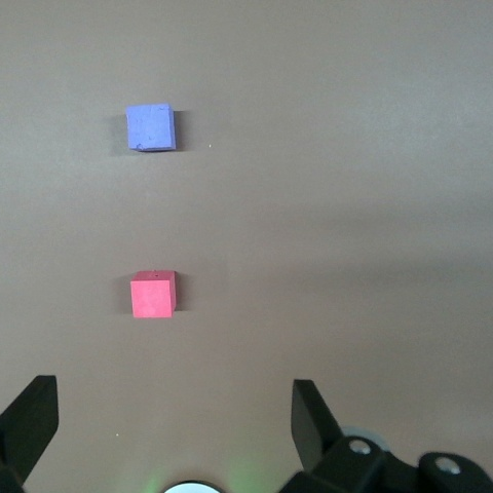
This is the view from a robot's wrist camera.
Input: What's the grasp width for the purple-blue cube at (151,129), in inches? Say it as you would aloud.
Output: Three inches
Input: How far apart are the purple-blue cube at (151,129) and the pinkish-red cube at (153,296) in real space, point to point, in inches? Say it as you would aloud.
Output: Ten inches
